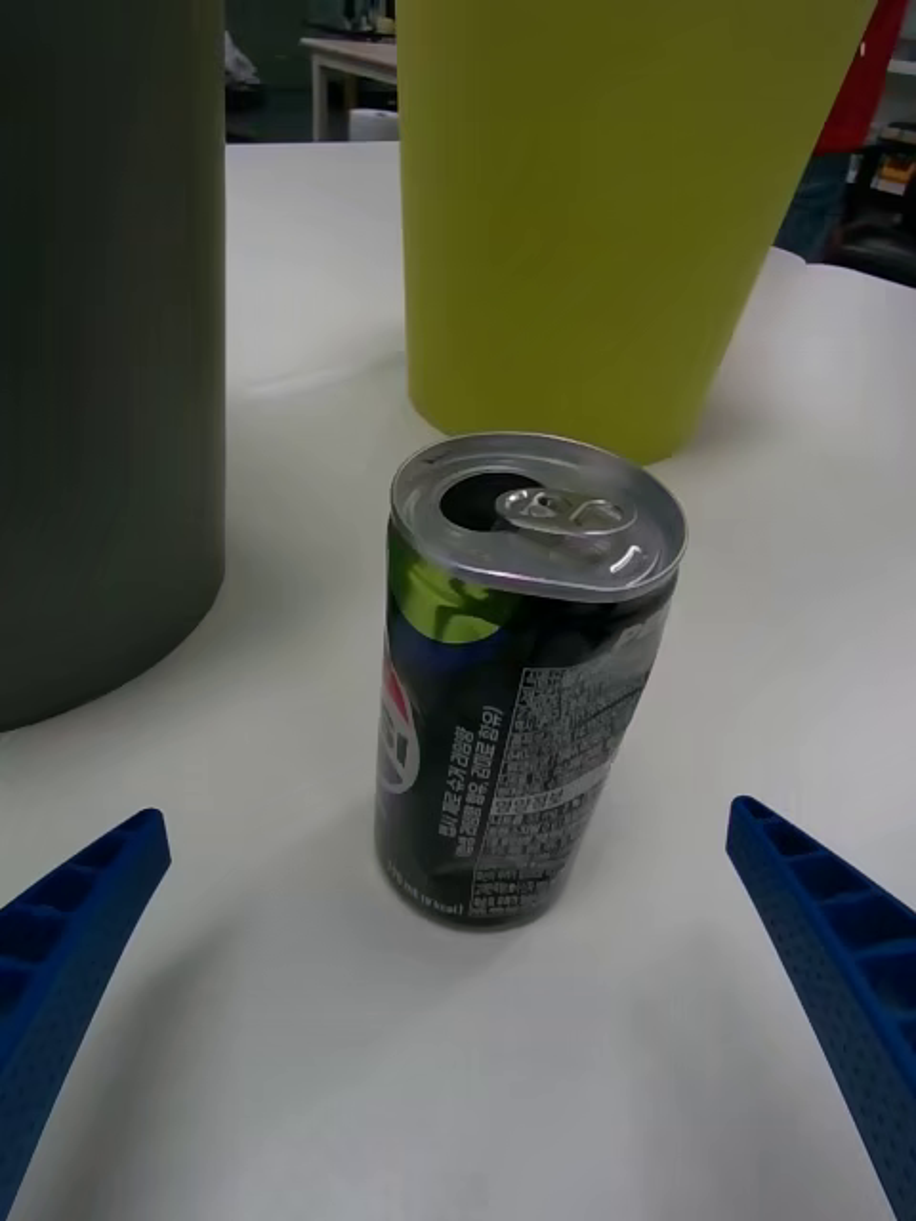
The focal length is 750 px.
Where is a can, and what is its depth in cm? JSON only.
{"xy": [521, 678], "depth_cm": 12.3}
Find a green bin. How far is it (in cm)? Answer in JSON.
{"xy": [613, 210], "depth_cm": 27.7}
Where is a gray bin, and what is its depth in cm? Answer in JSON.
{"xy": [104, 344], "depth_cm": 16.4}
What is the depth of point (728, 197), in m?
0.280
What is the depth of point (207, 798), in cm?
20.0
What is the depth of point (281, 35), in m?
4.257
